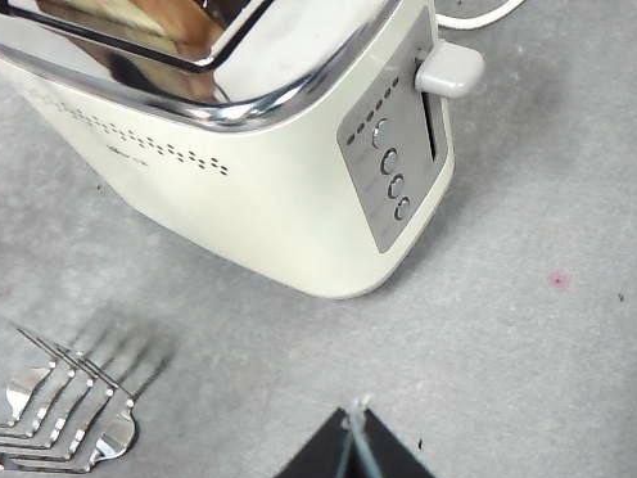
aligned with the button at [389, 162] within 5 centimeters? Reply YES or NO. YES
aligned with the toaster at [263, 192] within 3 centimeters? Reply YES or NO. NO
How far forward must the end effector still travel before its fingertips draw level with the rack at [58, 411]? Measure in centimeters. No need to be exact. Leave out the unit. 23
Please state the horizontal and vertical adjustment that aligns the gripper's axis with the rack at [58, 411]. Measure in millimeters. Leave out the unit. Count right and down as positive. [-207, 139]
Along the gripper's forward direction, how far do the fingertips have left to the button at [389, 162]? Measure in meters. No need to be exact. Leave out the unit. 0.19
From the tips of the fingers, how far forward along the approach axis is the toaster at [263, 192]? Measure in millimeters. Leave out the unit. 154
